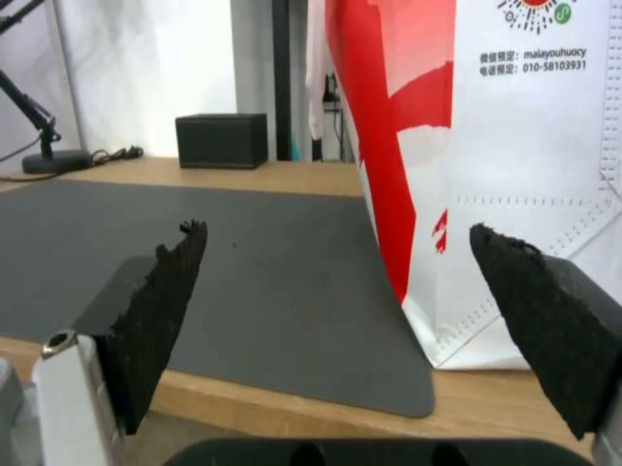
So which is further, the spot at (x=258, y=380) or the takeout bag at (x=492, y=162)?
It would be the spot at (x=258, y=380).

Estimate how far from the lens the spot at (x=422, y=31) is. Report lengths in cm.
That's 19.4 cm.

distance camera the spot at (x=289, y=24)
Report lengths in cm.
101.3 cm.

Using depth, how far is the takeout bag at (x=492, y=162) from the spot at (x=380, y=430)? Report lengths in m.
My estimate is 0.145 m.

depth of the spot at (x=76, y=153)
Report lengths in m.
The spot at (x=76, y=153) sits about 0.861 m away.

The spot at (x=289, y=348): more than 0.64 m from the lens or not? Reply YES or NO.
NO

